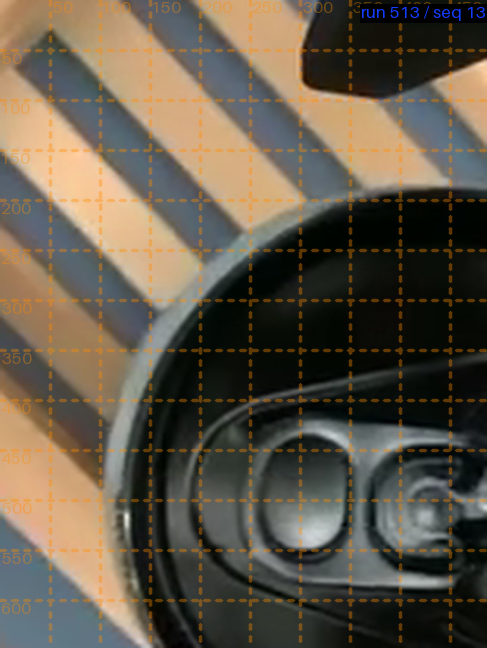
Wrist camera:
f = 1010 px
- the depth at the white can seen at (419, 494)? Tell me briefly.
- It's 8.4 centimetres away.
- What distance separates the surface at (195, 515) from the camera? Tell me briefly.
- About 8.9 centimetres from the camera.
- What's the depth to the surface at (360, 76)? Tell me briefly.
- The depth is 10.9 centimetres.
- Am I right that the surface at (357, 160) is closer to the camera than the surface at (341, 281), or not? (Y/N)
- N
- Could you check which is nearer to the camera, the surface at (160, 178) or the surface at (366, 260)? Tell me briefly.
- It looks like the surface at (366, 260) is nearer.
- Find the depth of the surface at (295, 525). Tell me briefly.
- I'd estimate 8.6 centimetres.
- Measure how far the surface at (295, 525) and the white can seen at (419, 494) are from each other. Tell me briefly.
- The distance is about 1.1 centimetres.
